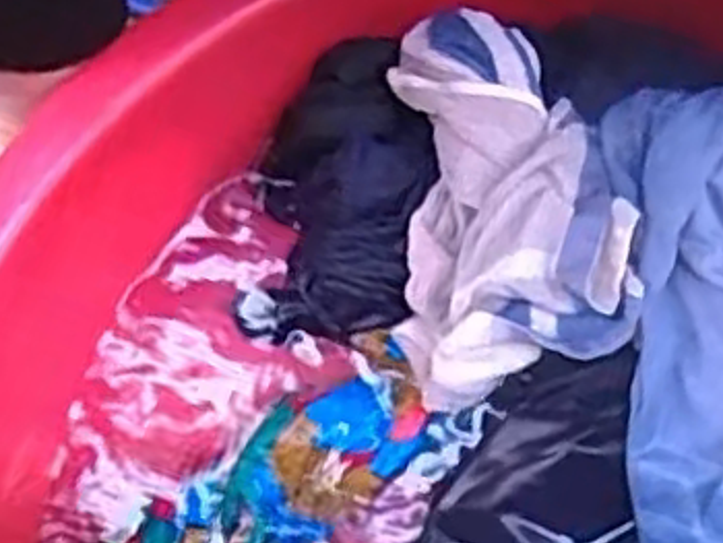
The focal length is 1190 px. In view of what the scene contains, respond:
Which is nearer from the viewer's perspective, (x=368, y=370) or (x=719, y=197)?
(x=719, y=197)

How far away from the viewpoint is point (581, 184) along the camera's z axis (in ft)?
1.914

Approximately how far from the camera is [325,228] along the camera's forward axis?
2.127 feet

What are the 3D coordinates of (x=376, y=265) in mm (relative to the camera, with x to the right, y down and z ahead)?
(8, -3, 634)

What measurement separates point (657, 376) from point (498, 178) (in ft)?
0.408

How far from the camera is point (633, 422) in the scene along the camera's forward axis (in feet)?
1.885

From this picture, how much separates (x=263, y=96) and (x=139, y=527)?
0.239m

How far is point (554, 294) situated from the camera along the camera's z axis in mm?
568

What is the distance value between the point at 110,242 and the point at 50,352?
71mm

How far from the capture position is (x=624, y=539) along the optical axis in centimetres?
60.0

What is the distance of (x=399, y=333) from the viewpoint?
0.648m

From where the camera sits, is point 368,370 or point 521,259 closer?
point 521,259

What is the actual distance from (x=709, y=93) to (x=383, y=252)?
0.186 m

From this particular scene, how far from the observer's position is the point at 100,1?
591 millimetres

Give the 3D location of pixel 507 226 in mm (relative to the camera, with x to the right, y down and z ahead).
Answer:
(70, -22, 573)

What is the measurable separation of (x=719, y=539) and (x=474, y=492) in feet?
0.413

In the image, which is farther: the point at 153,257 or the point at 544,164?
the point at 153,257

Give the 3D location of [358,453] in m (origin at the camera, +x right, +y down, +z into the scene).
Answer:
(-0.001, 0.098, 0.647)

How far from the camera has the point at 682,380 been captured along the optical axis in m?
0.564

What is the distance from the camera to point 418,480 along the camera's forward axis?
636 mm

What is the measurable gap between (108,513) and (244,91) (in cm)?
23.9
